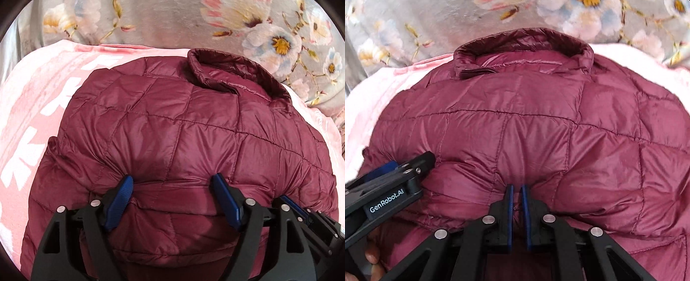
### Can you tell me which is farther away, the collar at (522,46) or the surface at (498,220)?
The collar at (522,46)

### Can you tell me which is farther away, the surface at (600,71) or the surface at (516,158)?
The surface at (600,71)

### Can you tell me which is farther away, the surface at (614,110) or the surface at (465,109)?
The surface at (465,109)

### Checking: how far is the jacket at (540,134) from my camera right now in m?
0.120 metres

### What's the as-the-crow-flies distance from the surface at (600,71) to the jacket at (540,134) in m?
0.147 metres

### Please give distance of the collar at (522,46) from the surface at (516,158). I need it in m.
0.240 metres

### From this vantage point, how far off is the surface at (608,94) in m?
0.136 metres

